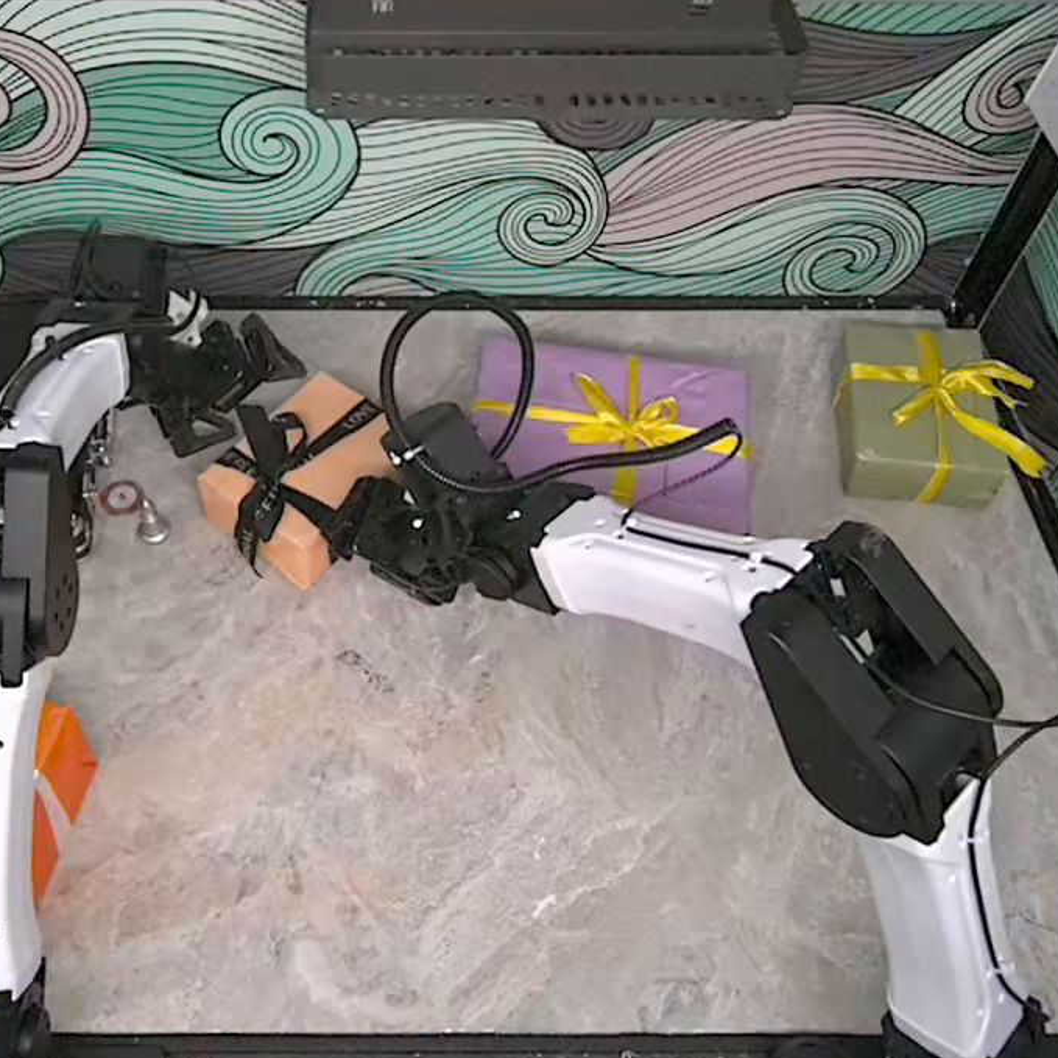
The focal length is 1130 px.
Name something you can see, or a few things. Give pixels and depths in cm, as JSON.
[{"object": "yellow ribbon on green box", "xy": [951, 394], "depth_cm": 106.2}, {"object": "olive green gift box", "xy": [920, 410], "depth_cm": 105.4}]
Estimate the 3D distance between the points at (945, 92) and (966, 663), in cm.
72.6
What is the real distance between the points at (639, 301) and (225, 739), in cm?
67.2
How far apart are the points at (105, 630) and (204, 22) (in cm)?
55.2
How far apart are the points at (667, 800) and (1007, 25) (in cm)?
75.4
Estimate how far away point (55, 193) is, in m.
1.159
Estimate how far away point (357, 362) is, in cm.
119.5
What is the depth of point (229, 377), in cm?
97.3
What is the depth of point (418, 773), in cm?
90.2
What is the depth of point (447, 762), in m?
0.907
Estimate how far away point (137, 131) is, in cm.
112.2
